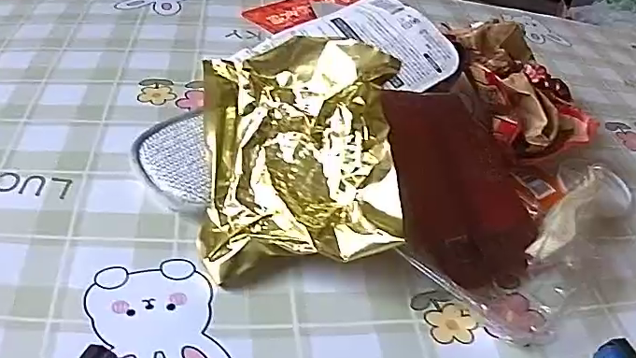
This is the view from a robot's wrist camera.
Width across the gold foil wrapper, please.
1) 0.058 metres
2) 0.105 metres
3) 0.342 metres
4) 0.190 metres
Answer:
2
Find the distance between the red card near (297, 5) and the camera.
1) 0.515 metres
2) 0.256 metres
3) 0.128 metres
4) 0.063 metres
Answer:
1
